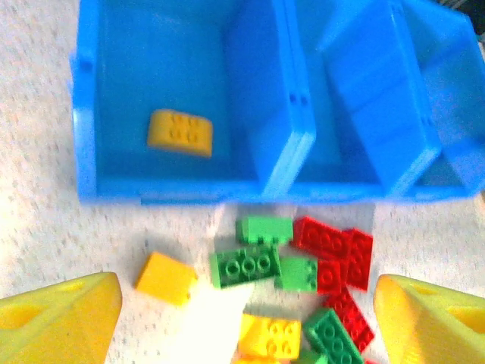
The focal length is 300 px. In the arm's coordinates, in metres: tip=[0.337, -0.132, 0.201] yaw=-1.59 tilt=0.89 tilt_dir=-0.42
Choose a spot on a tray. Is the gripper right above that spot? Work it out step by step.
Tray: pixel (189, 188)
Going straight down, the gripper lands at: (160, 283)
Offset right in the picture: about 0.012 m
Offset up in the picture: about 0.071 m
Picture right, in the arm's axes = (cos(yaw), sin(yaw)) = (cos(-1.59), sin(-1.59)) = (-0.019, -1.000)
Picture up, in the arm's axes = (-sin(yaw), cos(yaw)) = (1.000, -0.019)
Move = offset right * picture right + offset up * picture up = 0.012 * (-0.019, -1.000) + 0.071 * (1.000, -0.019) = (0.071, -0.013) m
Target = tip + move = (0.337, -0.132) + (0.071, -0.013) = (0.408, -0.145) m
Distance to move = sqrt(0.071^2 + (-0.013)^2) = 0.072 m
Lined up (within 0.02 m)? 0.072 >= 0.02, so no
